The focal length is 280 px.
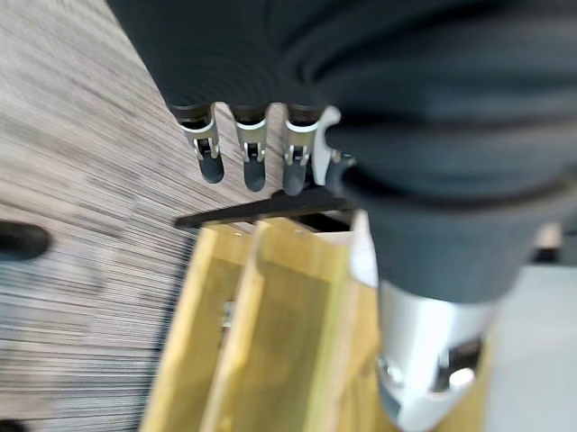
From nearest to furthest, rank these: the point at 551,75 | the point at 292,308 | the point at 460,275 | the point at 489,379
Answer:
the point at 551,75, the point at 460,275, the point at 489,379, the point at 292,308

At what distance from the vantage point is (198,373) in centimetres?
52.9

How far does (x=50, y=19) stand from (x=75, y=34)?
4.0 cm

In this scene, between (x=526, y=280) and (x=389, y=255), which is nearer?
(x=389, y=255)

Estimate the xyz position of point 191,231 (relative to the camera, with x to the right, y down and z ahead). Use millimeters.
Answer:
(-230, -4, 627)

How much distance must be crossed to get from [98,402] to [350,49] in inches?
26.71

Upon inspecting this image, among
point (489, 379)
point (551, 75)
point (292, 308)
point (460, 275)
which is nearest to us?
point (551, 75)

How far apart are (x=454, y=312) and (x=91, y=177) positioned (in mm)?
616

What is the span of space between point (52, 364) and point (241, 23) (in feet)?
2.058

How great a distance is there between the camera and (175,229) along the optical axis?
60.6cm

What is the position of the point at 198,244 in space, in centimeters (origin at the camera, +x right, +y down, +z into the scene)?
(-19.0, 2.2, 55.9)

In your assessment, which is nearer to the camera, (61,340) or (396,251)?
(396,251)

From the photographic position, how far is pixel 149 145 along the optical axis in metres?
0.576

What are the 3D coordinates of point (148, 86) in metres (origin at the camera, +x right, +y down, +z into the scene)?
(-0.301, -0.303, 0.578)

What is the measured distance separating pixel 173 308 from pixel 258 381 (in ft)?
0.923

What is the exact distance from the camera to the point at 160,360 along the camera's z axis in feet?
1.899

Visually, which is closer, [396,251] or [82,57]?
[396,251]

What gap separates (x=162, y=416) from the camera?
1.617 feet

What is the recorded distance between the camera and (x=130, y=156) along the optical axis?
0.553m

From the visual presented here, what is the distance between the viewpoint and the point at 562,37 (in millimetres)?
34

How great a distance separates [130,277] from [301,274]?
0.337m

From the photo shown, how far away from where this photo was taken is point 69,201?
0.490 meters

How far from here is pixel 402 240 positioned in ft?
0.203
